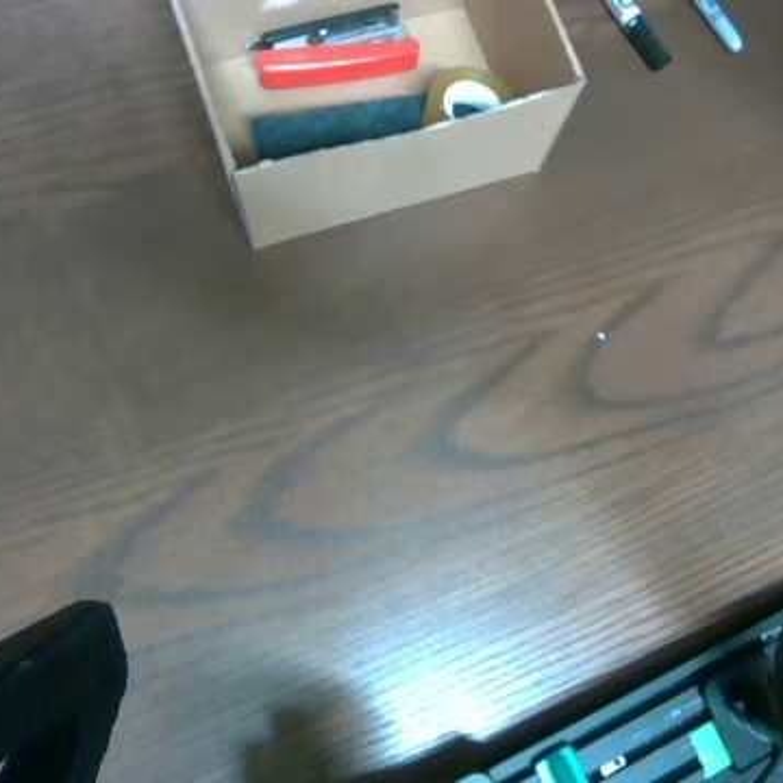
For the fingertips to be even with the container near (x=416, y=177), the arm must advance 0.349m.
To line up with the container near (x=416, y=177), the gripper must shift left.
